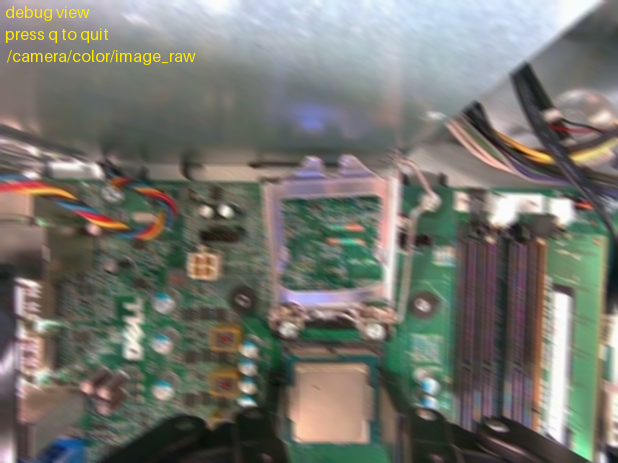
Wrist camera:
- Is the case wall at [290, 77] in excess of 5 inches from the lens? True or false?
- false
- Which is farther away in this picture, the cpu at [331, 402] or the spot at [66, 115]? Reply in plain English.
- The cpu at [331, 402], by depth.
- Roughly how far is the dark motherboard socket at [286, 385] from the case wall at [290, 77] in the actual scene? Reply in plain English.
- Somewhere around 4.5 inches.
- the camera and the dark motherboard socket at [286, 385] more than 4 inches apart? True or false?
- true
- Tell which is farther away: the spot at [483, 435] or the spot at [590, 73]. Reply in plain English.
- My answer is the spot at [590, 73].
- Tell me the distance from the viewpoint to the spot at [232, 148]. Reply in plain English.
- I'd say 5.2 inches.
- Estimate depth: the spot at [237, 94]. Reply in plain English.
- It's 3.1 inches away.
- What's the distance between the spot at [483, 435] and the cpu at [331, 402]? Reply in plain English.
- approx 2.4 inches
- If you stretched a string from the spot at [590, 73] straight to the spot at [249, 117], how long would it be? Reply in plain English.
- Just about 6.4 inches.
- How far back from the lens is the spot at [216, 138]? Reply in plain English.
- Its depth is about 4.7 inches.
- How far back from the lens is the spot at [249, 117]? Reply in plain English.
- It's 3.8 inches away.
